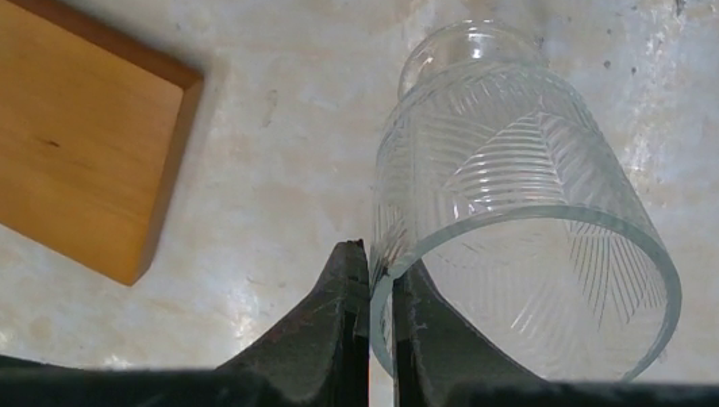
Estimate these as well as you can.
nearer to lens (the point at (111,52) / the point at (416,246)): point at (416,246)
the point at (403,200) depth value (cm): 12.9
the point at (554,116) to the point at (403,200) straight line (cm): 4.5
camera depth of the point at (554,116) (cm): 14.0
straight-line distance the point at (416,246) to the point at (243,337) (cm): 23.8
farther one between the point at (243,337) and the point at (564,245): point at (243,337)
